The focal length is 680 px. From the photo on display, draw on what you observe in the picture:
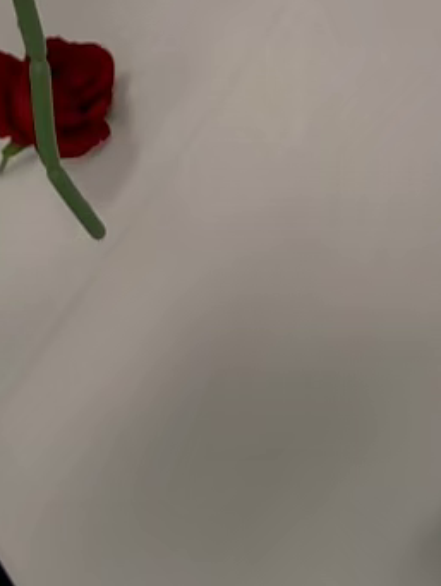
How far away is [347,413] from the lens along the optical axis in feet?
1.194

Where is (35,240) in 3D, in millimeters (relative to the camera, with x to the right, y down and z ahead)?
(-135, -38, 484)

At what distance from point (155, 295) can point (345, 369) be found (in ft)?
0.428

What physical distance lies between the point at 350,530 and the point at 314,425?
0.055 metres

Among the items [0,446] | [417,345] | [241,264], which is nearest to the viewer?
[417,345]

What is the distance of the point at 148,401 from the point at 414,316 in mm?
169

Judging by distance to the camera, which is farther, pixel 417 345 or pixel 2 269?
pixel 2 269

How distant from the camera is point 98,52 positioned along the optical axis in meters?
0.444

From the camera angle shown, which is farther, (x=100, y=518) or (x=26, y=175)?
(x=26, y=175)

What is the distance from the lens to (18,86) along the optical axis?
16.32 inches

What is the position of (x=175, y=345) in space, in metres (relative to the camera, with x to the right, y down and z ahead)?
(-0.028, 0.032, 0.418)

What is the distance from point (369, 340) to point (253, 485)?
0.105 metres

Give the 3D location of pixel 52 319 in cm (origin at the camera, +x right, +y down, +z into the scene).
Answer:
(-11.8, 1.8, 46.7)

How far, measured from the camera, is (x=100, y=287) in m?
0.451

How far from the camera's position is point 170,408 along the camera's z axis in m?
0.414

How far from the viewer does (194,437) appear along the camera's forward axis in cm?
40.4

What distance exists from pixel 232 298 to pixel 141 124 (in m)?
0.140

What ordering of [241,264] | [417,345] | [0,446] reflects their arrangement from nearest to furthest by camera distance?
[417,345] < [241,264] < [0,446]

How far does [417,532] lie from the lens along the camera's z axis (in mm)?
341

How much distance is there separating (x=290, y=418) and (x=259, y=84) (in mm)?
201

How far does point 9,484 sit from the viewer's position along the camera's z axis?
0.469 metres

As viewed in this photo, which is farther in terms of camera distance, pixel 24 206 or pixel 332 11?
pixel 24 206

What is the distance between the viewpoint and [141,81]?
0.455 metres
